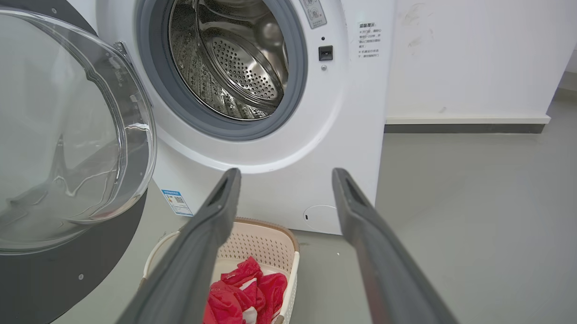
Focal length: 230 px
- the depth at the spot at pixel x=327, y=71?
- 398 mm
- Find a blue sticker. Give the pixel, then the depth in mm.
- x=176, y=202, 721 mm
